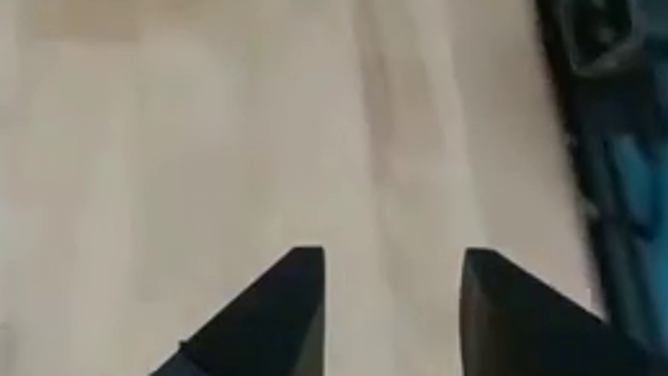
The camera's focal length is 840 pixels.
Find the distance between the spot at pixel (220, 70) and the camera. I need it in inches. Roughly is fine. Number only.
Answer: 14
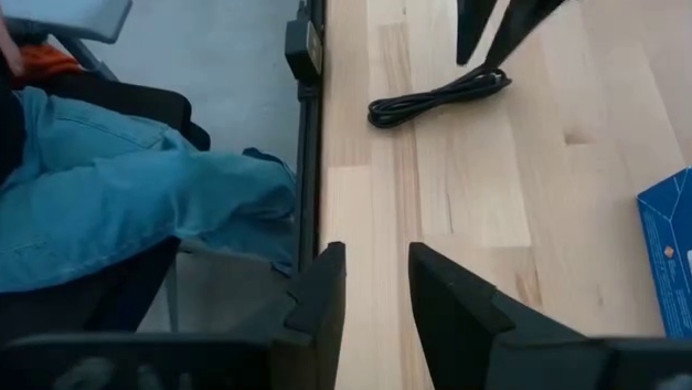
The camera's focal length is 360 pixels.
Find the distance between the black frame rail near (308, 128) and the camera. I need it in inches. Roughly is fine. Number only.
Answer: 14
